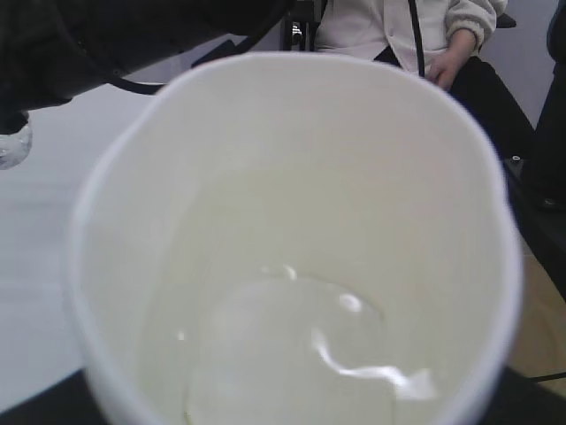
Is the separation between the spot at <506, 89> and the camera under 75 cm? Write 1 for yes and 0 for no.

0

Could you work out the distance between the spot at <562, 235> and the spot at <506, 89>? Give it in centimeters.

109.0 cm

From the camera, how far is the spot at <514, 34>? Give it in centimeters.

141.1 cm or so.

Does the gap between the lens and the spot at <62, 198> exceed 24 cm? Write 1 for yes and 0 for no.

1

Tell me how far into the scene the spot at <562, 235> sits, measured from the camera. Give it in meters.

The camera is 0.367 m from the spot at <562, 235>.

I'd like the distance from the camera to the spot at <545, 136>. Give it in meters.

It's about 0.385 m away.

